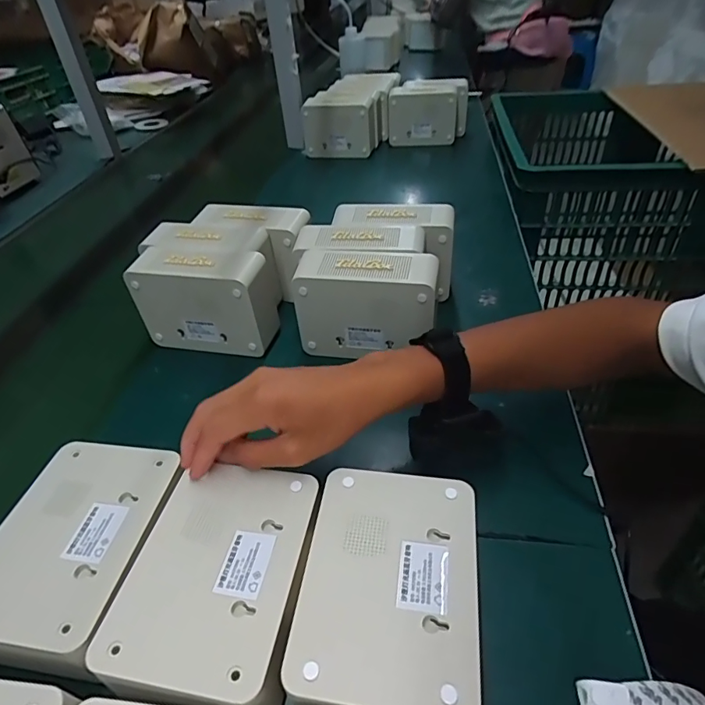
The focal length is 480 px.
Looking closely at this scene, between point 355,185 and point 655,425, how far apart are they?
2.314ft

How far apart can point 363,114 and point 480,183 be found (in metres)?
0.263

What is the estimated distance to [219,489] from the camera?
336 millimetres

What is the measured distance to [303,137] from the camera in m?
0.948

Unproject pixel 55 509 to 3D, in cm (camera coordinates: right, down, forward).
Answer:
(-20.8, 11.0, 33.4)

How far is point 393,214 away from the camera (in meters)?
0.531

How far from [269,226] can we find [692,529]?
913 mm

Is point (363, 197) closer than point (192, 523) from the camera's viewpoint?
No

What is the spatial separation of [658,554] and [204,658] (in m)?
1.022

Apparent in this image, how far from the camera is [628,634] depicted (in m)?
0.301

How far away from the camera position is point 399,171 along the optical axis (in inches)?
37.73

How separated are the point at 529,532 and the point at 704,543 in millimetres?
706

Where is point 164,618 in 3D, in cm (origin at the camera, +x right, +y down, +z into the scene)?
(-10.8, 15.3, 27.4)

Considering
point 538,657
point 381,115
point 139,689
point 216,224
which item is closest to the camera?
point 139,689

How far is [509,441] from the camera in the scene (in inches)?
15.36

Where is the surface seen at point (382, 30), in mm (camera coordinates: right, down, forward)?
(109, -1173, 1731)

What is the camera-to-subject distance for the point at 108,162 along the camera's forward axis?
104.3 centimetres

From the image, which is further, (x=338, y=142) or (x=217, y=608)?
(x=338, y=142)

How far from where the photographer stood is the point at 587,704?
0.243m

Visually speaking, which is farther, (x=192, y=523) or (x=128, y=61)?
(x=128, y=61)

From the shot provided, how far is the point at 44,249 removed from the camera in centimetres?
95.1

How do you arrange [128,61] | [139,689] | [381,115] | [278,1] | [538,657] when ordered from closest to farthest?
[139,689], [538,657], [278,1], [381,115], [128,61]

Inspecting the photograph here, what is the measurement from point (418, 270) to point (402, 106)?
647 millimetres
